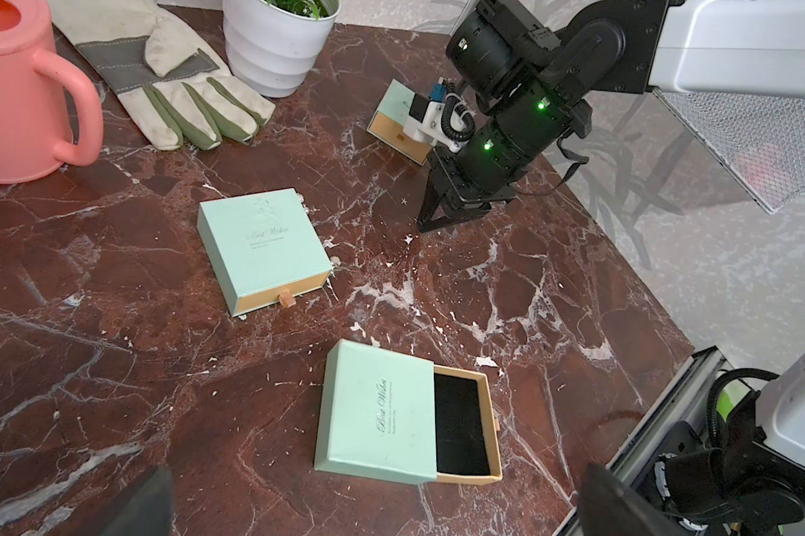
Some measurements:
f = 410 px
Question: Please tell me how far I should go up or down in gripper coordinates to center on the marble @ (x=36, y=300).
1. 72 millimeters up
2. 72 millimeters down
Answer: 2. 72 millimeters down

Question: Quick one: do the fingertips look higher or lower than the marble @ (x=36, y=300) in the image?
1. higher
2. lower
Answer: 2. lower

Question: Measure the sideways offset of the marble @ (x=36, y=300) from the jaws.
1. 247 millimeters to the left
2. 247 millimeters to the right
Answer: 1. 247 millimeters to the left

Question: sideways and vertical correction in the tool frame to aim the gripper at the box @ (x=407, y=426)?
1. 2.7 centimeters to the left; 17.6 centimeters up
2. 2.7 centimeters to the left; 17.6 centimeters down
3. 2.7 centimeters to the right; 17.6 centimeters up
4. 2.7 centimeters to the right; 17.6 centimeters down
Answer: 4. 2.7 centimeters to the right; 17.6 centimeters down

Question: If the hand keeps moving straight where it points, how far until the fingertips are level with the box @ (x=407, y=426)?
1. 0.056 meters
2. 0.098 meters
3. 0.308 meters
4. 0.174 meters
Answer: 4. 0.174 meters

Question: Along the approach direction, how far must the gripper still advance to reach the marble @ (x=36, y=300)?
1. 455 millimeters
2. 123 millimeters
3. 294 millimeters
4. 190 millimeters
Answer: 4. 190 millimeters

